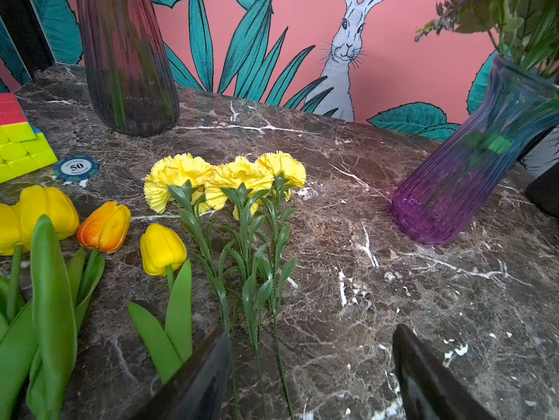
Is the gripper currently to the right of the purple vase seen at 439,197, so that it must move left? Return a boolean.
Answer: false
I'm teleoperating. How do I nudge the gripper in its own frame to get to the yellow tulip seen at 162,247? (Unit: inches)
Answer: The hand-frame displacement from the fingertips to the yellow tulip seen at 162,247 is 5.1 inches to the left, 1.5 inches down and 4.2 inches forward.
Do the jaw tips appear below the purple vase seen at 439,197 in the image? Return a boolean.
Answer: True.
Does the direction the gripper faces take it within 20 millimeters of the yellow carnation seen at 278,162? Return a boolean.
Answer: false
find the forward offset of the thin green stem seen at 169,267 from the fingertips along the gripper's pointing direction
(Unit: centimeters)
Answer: 10.1 centimeters in the pointing direction.
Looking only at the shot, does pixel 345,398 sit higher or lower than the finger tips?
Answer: In the shot, pixel 345,398 appears lower than the finger tips.
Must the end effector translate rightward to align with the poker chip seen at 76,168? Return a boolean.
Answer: false
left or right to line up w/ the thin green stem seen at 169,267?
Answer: Left for the thin green stem seen at 169,267.
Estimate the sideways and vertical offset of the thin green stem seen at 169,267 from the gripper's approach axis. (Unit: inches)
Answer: It's 4.9 inches to the left and 2.1 inches down in the gripper's frame.
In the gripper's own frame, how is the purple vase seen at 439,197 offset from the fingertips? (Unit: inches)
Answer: The hand-frame displacement from the fingertips to the purple vase seen at 439,197 is 6.7 inches to the right, 1.7 inches down and 8.4 inches forward.
